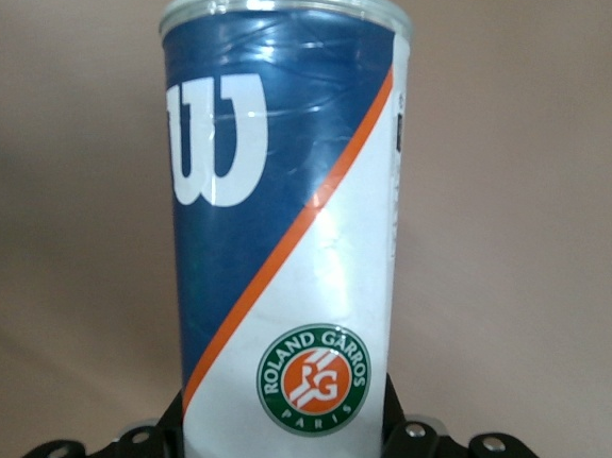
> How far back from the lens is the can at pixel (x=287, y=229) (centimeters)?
approximately 9.3 centimeters
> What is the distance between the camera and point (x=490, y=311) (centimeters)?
approximately 32.8 centimeters
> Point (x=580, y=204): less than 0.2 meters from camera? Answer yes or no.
no
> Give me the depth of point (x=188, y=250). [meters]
approximately 0.101 meters
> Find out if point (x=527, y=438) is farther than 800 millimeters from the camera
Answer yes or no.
no
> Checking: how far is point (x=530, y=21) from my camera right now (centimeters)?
approximately 31.7 centimeters
